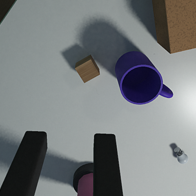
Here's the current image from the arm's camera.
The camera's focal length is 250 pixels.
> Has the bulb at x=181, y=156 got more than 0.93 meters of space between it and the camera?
No
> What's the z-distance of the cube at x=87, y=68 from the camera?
Close to 0.428 meters.
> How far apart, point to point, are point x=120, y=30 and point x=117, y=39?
They're about 0.016 meters apart.
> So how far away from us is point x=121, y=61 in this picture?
Looks like 0.431 meters.
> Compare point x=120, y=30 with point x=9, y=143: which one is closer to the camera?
Point x=120, y=30 is nearer the lens.
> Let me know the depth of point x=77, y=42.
Roughly 0.440 meters.
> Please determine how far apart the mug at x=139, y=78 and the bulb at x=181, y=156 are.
Around 0.196 meters, point to point.
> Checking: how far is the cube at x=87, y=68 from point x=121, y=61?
Around 0.060 meters, point to point.
